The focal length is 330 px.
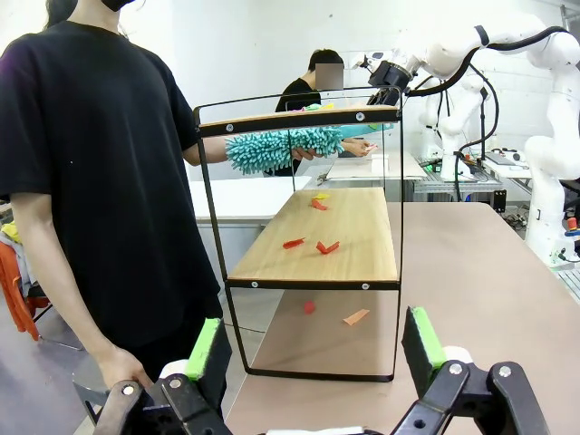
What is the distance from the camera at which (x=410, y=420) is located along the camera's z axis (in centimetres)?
7.1

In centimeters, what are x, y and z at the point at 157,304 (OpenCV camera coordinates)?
(-25.4, 12.9, 54.6)

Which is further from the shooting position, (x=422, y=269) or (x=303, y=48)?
(x=303, y=48)

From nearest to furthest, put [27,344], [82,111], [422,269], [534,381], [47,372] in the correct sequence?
[534,381] < [82,111] < [422,269] < [47,372] < [27,344]

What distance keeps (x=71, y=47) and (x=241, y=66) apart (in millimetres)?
2713

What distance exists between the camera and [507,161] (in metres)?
2.02

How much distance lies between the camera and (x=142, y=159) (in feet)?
1.70

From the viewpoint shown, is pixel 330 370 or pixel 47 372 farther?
pixel 47 372

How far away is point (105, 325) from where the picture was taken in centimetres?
48.7

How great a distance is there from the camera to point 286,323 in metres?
0.55

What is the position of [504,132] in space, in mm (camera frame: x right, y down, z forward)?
(2297, -1120, 3022)

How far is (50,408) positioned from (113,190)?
155.4cm

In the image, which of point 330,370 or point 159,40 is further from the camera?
point 159,40

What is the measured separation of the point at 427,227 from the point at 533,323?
46.6cm

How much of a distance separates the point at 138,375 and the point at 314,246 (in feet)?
1.22

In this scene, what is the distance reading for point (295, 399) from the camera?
39.0 centimetres

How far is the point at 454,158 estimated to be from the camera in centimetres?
178.4

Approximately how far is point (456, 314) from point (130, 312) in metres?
0.57

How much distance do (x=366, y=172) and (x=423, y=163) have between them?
56.4 cm

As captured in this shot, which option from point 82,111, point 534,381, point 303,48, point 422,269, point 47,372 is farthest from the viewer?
point 303,48

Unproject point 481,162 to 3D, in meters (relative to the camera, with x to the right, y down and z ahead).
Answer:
(1.312, -0.506, 2.048)

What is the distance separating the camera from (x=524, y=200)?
3.31 metres

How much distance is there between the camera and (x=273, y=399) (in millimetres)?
393
